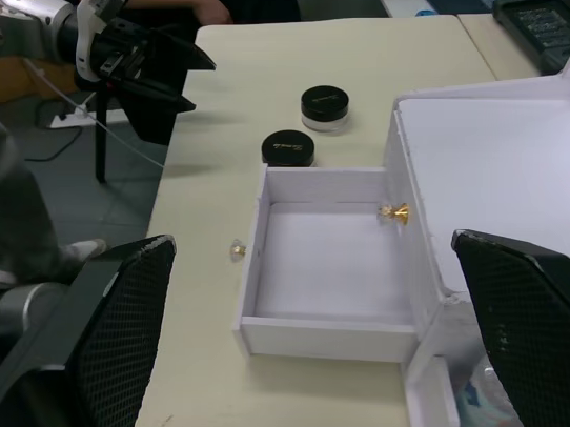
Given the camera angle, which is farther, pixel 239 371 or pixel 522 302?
pixel 239 371

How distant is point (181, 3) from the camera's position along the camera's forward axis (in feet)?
2.99

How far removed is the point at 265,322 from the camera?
0.834 feet

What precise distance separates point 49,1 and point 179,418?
391 millimetres

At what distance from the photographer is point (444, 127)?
0.879 ft

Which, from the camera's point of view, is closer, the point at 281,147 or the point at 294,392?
the point at 294,392

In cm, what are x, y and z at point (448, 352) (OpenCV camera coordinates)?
(9.0, 7.7, 22.7)

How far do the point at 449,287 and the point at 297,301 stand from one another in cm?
14.1

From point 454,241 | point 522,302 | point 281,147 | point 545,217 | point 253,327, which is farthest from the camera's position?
point 281,147

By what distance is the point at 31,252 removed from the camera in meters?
0.99

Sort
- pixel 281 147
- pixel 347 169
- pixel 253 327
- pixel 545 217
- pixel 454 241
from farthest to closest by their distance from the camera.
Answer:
pixel 281 147 → pixel 347 169 → pixel 253 327 → pixel 545 217 → pixel 454 241

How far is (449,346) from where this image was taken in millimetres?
222

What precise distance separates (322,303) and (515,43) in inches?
18.99

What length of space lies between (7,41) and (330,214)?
34.3 centimetres

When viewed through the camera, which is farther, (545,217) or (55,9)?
(55,9)

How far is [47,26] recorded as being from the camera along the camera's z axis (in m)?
0.38

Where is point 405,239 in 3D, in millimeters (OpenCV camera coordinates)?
(76, 16, 262)

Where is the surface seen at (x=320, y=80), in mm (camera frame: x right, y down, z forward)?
(44, -167, 519)

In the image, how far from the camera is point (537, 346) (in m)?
0.07

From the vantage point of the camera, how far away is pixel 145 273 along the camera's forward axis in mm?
83

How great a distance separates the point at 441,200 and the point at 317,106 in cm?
24.3

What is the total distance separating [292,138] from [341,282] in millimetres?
158

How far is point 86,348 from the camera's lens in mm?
59
